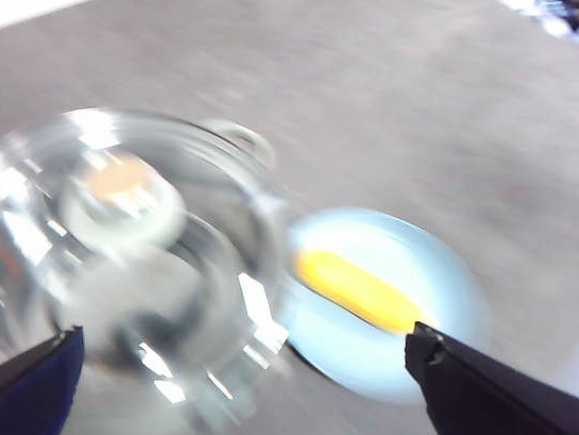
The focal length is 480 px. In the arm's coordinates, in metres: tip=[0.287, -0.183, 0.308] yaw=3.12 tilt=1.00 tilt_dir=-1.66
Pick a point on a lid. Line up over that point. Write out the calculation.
Lid: at (114, 243)
Where the gripper would land: below the image
Offset right in the image: about -0.072 m
Offset up in the image: about 0.122 m
Image right, in the arm's axes = (cos(yaw), sin(yaw)) = (cos(3.12), sin(3.12)) = (-1.000, 0.022)
Image up, in the arm's axes = (-sin(yaw), cos(yaw)) = (-0.022, -1.000)
Move = offset right * image right + offset up * image up = -0.072 * (-1.000, 0.022) + 0.122 * (-0.022, -1.000) = (0.069, -0.124) m
New position = tip + move = (0.287, -0.183) + (0.069, -0.124) = (0.356, -0.307) m
Length of the move = sqrt(0.069^2 + (-0.124)^2) = 0.142 m
Lined up already (within 0.02 m)? 0.142 >= 0.02, so no
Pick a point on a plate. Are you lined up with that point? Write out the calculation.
Plate: at (431, 295)
Where the gripper would land: below the image
Offset right in the image: about 0.212 m
Offset up in the image: about 0.189 m
Image right, in the arm's axes = (cos(yaw), sin(yaw)) = (cos(3.12), sin(3.12)) = (-1.000, 0.022)
Image up, in the arm's axes = (-sin(yaw), cos(yaw)) = (-0.022, -1.000)
Move = offset right * image right + offset up * image up = 0.212 * (-1.000, 0.022) + 0.189 * (-0.022, -1.000) = (-0.216, -0.184) m
New position = tip + move = (0.287, -0.183) + (-0.216, -0.184) = (0.071, -0.367) m
Length of the move = sqrt((-0.216)^2 + (-0.184)^2) = 0.284 m
Lined up (within 0.02 m)? 0.284 >= 0.02, so no
